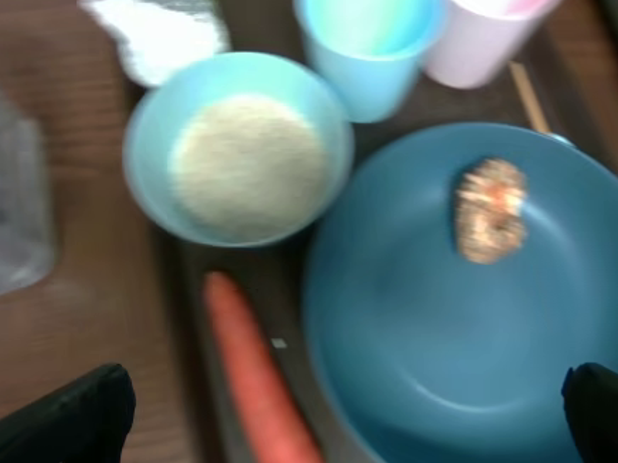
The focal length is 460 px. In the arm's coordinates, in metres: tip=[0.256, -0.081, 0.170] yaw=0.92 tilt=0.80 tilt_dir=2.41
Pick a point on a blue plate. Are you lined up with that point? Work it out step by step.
Blue plate: pixel (451, 337)
Going straight down, the gripper lands at: (326, 389)
Error right in the image ≈ 0.075 m
Error up in the image ≈ 0.029 m
Image right, in the arm's axes = (cos(yaw), sin(yaw)) = (cos(0.92), sin(0.92)) = (0.606, 0.796)
Image up, in the arm's axes = (-sin(yaw), cos(yaw)) = (-0.796, 0.606)
Move = error right × image right + error up × image up = 0.075 × (0.606, 0.796) + 0.029 × (-0.796, 0.606) = (0.022, 0.077) m
New position = tip + move = (0.256, -0.081) + (0.022, 0.077) = (0.278, -0.004) m
Length of the move = √(0.022² + 0.077²) = 0.080 m
Lined up (within 0.02 m)? 0.080 ≥ 0.02, so no
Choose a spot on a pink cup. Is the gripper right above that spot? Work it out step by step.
Pink cup: pixel (501, 0)
Going straight down, the gripper lands at: (326, 389)
Error right in the image ≈ 0.106 m
Error up in the image ≈ 0.238 m
Image right, in the arm's axes = (cos(yaw), sin(yaw)) = (cos(0.92), sin(0.92)) = (0.606, 0.796)
Image up, in the arm's axes = (-sin(yaw), cos(yaw)) = (-0.796, 0.606)
Move = error right × image right + error up × image up = 0.106 × (0.606, 0.796) + 0.238 × (-0.796, 0.606) = (-0.125, 0.229) m
New position = tip + move = (0.256, -0.081) + (-0.125, 0.229) = (0.131, 0.148) m
Length of the move = √((-0.125)² + 0.229²) = 0.261 m
Lined up (within 0.02 m)? 0.261 ≥ 0.02, so no
